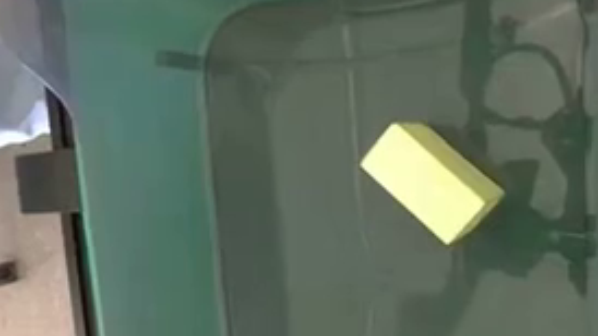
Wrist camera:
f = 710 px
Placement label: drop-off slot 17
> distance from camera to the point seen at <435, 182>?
The camera is 18.3 cm from the point seen at <435, 182>.
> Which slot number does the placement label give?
The label gives slot 17.
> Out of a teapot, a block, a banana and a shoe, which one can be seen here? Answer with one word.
Block
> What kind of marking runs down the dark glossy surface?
A thin, pale line
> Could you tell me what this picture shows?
A pale yellow rectangular block sits on a dark, shiny surface with a green area beside it and blurry reflections across it.
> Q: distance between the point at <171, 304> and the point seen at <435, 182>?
About 9.8 cm apart.
